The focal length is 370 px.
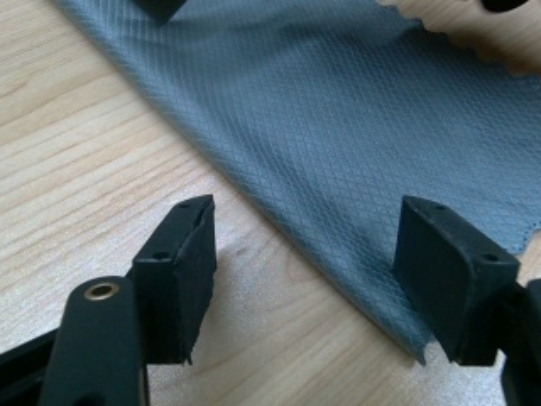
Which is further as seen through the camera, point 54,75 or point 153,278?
point 54,75

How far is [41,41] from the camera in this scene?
162 millimetres

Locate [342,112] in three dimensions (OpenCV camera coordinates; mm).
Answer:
(27, -34, 138)

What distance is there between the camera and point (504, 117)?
0.450 ft

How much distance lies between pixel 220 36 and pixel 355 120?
0.233ft

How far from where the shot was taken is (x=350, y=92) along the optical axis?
0.469ft

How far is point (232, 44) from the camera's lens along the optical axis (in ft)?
0.511

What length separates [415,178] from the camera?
124 mm

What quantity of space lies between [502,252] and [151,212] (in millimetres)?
95

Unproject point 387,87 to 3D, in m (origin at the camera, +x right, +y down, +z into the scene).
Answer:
(0.046, -0.046, 0.144)

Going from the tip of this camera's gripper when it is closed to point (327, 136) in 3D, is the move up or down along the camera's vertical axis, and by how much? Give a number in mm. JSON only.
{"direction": "up", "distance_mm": 32}

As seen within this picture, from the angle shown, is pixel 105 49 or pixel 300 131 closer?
pixel 300 131

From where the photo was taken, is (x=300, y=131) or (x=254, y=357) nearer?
(x=254, y=357)

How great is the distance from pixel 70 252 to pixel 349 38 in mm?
137

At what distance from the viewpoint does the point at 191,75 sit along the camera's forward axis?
14.5 cm

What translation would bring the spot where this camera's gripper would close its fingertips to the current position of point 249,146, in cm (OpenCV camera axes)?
(-1.7, -2.8, 1.6)

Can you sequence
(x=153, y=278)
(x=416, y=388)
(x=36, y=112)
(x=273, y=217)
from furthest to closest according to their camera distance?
(x=36, y=112) → (x=273, y=217) → (x=416, y=388) → (x=153, y=278)

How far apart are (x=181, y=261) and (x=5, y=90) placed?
131 mm

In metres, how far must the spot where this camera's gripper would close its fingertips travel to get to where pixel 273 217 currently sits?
0.010

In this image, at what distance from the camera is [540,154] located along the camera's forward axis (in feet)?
0.421

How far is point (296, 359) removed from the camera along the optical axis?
3.72 inches

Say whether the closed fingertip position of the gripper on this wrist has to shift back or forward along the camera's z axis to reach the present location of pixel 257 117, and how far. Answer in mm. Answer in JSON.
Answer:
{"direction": "forward", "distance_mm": 23}

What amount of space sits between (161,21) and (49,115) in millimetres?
56

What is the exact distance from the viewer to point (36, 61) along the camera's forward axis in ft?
0.507

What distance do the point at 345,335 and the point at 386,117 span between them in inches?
3.20

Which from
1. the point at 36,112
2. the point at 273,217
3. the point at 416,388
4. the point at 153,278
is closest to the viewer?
the point at 153,278

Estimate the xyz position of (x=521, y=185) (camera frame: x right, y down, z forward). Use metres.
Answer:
(0.084, -0.006, 0.122)
